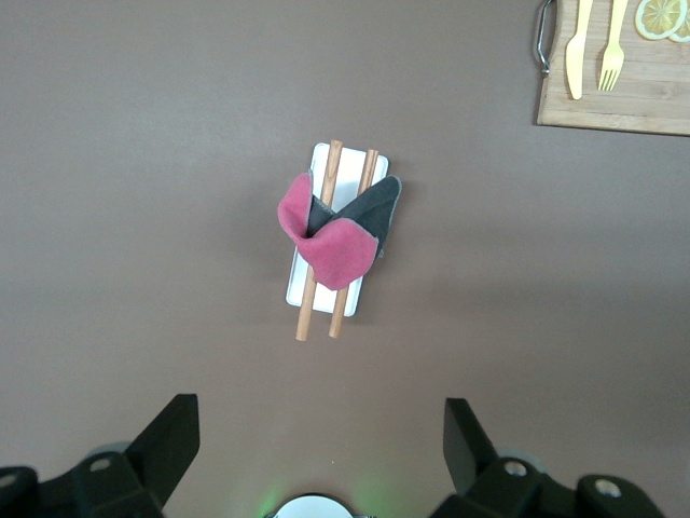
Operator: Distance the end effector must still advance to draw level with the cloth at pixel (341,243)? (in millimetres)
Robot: 302 millimetres.
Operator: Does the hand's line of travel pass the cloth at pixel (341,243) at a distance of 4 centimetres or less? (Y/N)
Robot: N.
